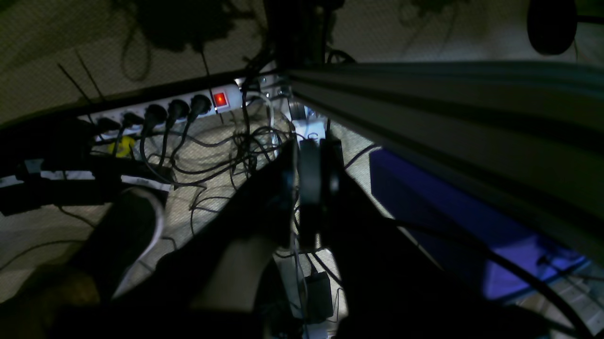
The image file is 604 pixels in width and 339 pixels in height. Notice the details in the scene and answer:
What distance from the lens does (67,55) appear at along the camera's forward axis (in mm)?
464

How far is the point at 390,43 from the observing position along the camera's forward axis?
58.7 cm

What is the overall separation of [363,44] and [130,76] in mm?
489

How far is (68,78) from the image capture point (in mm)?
477

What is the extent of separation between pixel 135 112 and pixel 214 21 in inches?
9.17

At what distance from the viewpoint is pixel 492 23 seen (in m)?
0.614

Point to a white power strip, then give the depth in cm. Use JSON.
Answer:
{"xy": [206, 93], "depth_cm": 51.0}

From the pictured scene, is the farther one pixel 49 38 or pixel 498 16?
pixel 498 16

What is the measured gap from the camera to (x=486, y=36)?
2.044 feet

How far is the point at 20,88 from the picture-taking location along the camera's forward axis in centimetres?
46.7

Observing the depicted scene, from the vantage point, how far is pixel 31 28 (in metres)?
0.437

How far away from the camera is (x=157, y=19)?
1.553 feet

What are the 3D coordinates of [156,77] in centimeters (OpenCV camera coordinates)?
(-29.8, -18.8, 50.6)

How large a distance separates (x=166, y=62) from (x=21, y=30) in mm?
235

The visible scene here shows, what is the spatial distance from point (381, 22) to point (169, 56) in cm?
45.3

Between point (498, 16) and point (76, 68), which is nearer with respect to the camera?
point (76, 68)

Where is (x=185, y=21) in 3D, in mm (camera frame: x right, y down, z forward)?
(-229, -286, 482)
